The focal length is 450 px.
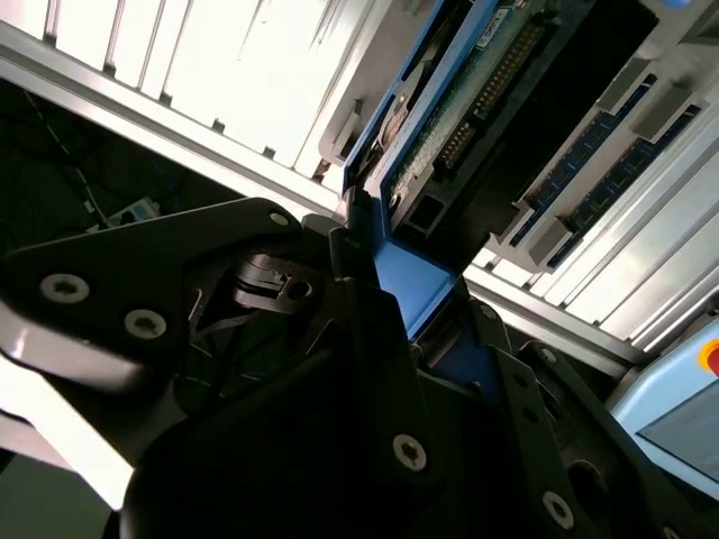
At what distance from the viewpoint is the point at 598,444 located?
0.317ft

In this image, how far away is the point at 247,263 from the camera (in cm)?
10.4

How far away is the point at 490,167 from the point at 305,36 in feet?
0.746

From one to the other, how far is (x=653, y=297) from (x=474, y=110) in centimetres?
35.6

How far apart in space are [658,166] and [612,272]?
0.300 ft

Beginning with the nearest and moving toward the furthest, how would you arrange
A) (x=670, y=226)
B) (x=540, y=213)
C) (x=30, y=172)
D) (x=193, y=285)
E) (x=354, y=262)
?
1. (x=193, y=285)
2. (x=354, y=262)
3. (x=540, y=213)
4. (x=670, y=226)
5. (x=30, y=172)

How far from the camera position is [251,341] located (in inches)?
55.62

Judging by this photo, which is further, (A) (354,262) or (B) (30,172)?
(B) (30,172)

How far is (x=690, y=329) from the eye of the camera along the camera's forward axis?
384 mm

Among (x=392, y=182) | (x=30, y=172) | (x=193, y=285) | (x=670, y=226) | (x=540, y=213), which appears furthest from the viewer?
(x=30, y=172)

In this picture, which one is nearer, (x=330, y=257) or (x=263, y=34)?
(x=330, y=257)

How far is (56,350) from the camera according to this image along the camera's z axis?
6.2 centimetres

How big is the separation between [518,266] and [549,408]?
0.272 metres

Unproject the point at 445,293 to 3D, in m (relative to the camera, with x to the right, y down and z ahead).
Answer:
(0.026, 0.008, 0.130)

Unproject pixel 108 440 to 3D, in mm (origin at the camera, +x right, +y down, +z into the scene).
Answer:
(-34, 24, 61)

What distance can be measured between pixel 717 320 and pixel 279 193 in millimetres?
367

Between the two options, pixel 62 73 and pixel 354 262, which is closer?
pixel 354 262

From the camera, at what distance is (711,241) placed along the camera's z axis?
1.168 feet

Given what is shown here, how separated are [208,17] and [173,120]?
0.075m

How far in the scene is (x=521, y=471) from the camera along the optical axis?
0.072 meters

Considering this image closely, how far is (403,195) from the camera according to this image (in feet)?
0.442

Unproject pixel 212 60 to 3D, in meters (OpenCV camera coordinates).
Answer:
(-0.098, -0.140, 0.298)

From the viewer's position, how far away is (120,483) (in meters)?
0.062
